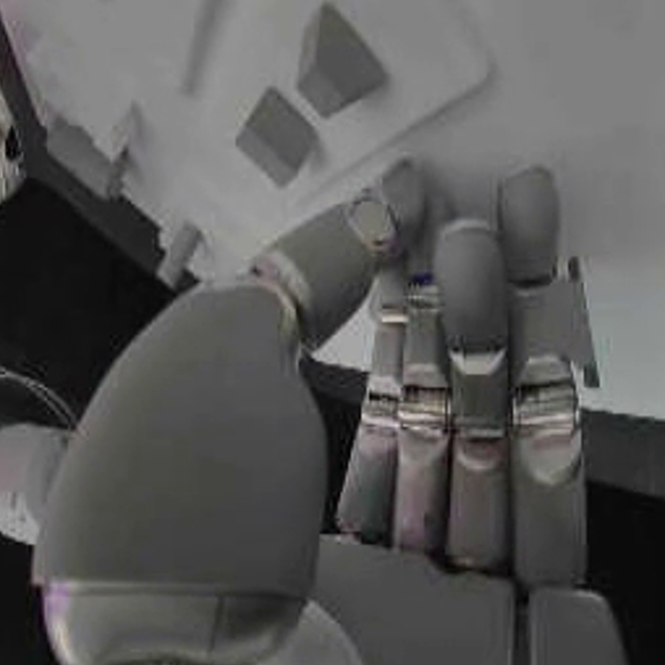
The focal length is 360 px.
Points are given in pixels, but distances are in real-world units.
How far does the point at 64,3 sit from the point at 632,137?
20.1 centimetres

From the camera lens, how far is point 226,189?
182mm

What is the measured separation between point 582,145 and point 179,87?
140 mm

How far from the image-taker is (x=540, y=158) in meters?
0.08

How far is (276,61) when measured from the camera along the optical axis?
0.311 ft

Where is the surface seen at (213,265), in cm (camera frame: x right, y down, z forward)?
(-9.7, -4.4, 28.3)

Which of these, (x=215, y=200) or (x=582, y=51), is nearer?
(x=582, y=51)

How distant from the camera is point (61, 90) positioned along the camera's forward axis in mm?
154

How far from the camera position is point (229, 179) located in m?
0.17

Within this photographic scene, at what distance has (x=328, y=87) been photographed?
0.234ft

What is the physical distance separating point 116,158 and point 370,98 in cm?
18.7

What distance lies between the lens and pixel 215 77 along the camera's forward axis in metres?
0.12

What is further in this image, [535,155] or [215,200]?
[215,200]

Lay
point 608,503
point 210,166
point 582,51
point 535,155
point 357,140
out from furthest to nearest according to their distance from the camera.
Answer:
point 608,503 → point 210,166 → point 357,140 → point 535,155 → point 582,51

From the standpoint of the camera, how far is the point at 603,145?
0.228ft

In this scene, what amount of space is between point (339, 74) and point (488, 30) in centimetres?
3.5

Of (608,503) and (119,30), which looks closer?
(119,30)

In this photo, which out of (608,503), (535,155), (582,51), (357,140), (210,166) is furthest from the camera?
(608,503)

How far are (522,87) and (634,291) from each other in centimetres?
7.0

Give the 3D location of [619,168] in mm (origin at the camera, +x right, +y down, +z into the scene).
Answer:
(73, -33, 71)

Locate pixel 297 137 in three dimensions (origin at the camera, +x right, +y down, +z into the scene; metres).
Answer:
(-0.011, -0.048, 0.104)

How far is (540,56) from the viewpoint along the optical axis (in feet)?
0.21
